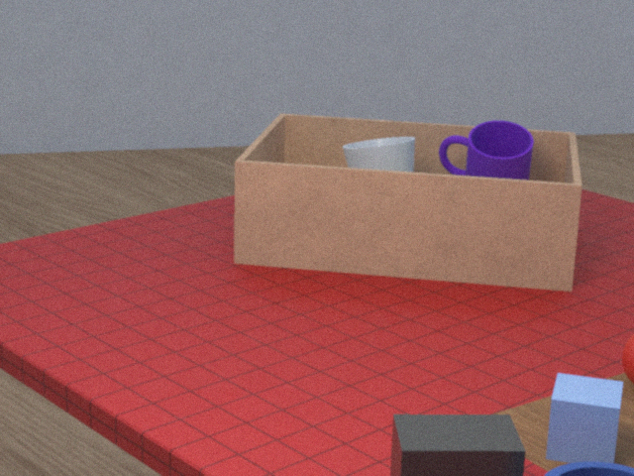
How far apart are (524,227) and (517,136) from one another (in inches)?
7.17

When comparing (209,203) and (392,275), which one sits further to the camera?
(209,203)

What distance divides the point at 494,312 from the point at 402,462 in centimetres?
44.2

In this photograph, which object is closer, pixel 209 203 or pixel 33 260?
pixel 33 260

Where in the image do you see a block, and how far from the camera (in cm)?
[583,419], 96.9 cm

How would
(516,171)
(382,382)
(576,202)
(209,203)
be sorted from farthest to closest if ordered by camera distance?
(209,203) > (516,171) > (576,202) > (382,382)

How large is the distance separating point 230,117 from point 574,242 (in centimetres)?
320.3

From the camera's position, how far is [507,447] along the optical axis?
881 millimetres

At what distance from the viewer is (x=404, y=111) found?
462.1 cm

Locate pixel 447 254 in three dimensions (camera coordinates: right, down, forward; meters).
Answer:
(0.144, 0.018, 1.371)

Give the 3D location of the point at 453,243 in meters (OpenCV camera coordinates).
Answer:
(0.150, 0.006, 1.366)

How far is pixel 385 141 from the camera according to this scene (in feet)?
4.89

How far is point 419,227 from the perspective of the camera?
53.81 inches

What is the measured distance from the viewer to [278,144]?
1.59 m

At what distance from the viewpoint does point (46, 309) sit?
4.146 feet

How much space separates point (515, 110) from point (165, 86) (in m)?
1.34

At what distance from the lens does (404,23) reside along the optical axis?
4515mm

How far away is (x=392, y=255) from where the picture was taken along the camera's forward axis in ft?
4.53
